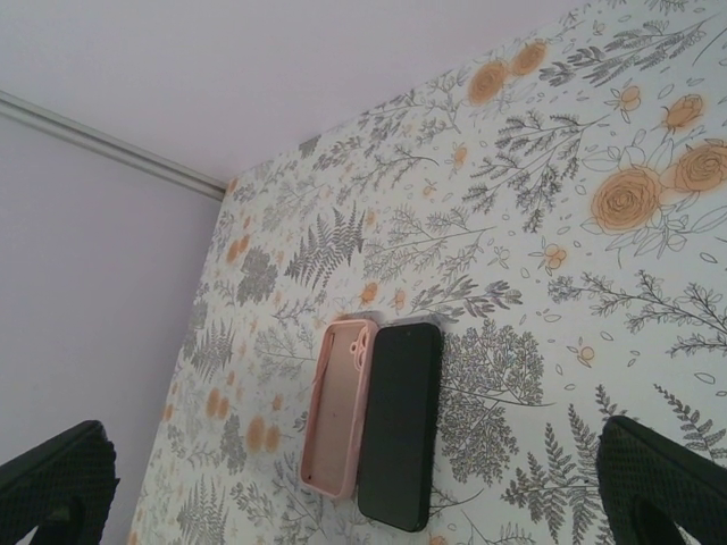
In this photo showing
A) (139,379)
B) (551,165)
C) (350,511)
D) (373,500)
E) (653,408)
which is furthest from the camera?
(139,379)

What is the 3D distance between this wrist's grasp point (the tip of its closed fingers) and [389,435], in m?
0.29

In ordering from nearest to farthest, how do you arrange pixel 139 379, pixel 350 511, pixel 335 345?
1. pixel 350 511
2. pixel 335 345
3. pixel 139 379

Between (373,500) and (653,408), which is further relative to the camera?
(373,500)

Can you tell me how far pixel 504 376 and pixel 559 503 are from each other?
0.08 m

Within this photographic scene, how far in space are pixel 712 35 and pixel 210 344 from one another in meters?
0.67

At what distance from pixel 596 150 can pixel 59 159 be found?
0.82 metres

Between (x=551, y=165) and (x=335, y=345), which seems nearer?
(x=551, y=165)

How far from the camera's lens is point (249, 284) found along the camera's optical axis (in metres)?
0.69

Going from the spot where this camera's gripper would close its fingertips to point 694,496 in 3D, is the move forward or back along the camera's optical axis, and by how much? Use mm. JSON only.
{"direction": "back", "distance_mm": 26}

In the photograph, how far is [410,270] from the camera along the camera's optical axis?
0.42m

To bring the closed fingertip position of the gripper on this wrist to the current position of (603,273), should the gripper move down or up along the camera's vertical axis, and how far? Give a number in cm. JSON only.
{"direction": "up", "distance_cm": 3.4}

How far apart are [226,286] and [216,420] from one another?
20.9 cm

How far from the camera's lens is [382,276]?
1.484 ft

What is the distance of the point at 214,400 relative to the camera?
2.184ft

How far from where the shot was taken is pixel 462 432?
330 mm

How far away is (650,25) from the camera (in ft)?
1.02

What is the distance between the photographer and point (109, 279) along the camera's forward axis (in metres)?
0.83

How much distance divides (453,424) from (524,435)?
0.06m

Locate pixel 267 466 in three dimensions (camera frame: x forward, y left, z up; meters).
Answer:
(0.511, 0.102, -0.205)

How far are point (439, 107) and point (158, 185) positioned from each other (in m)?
0.61

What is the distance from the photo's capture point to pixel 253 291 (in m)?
0.67

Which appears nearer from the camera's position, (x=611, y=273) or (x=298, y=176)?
(x=611, y=273)

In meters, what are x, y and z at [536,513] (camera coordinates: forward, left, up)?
(0.274, -0.097, -0.136)

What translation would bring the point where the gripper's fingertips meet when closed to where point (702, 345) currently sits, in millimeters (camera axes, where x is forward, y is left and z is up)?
(142, -164, -1)

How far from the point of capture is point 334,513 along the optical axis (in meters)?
0.41

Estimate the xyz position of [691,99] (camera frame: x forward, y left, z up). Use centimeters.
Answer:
(27.7, -18.3, 9.7)
